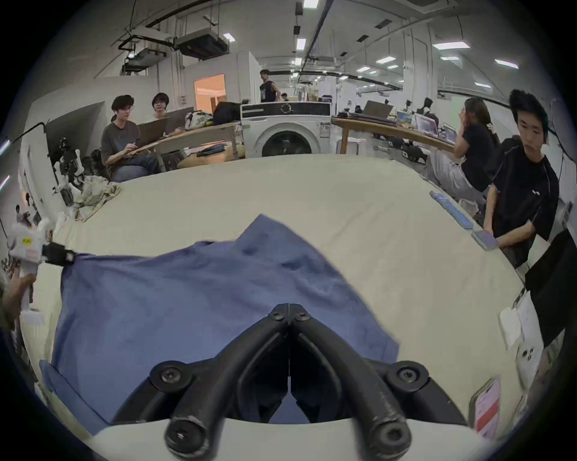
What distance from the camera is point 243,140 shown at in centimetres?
101.4

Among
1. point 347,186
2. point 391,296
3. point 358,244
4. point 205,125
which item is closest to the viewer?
point 391,296

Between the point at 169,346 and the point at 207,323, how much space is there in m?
0.060

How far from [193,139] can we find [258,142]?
1.600 feet

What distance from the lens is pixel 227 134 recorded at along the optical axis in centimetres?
103.5

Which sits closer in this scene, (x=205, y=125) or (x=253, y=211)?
(x=253, y=211)

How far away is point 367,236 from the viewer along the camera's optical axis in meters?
0.302

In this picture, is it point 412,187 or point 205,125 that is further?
point 205,125

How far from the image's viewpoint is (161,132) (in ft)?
3.358

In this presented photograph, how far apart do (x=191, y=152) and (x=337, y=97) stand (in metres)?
6.236

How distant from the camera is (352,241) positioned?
293 millimetres

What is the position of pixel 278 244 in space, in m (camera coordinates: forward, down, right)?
(0.261, 0.021, -0.015)

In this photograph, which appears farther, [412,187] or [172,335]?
[412,187]

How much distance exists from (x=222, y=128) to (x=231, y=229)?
0.951 metres

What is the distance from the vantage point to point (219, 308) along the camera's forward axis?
18.4 cm

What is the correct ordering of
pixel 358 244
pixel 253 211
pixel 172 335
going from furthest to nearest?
pixel 253 211, pixel 358 244, pixel 172 335

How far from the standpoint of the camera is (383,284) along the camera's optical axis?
0.220 meters

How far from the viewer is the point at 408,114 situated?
1.025m

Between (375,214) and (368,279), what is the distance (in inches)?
7.61

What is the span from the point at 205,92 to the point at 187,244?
6.389 metres

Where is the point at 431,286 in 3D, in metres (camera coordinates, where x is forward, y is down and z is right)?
(0.205, 0.091, 0.233)

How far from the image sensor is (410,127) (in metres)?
0.977

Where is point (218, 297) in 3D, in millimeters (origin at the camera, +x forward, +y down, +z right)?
(197, 85, -90)
